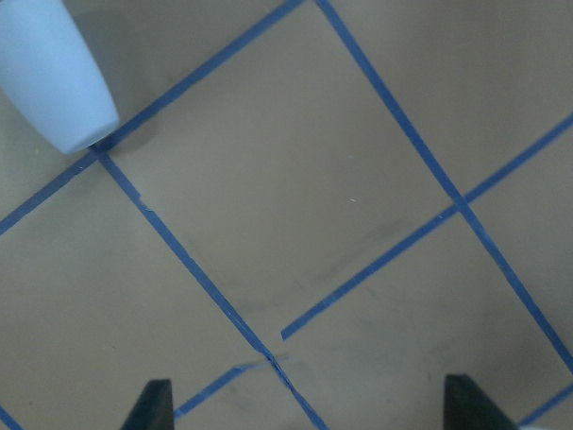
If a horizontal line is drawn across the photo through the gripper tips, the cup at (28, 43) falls above it.
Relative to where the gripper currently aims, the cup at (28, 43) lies 0.190 meters to the left and 0.175 meters up.
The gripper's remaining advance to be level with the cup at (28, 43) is 0.172 meters.
